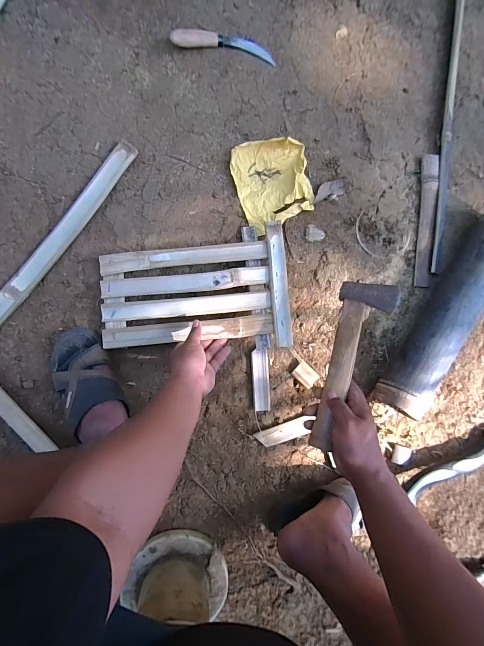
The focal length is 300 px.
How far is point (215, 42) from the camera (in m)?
0.565
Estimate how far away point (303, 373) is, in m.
0.608
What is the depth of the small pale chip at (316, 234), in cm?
62.0
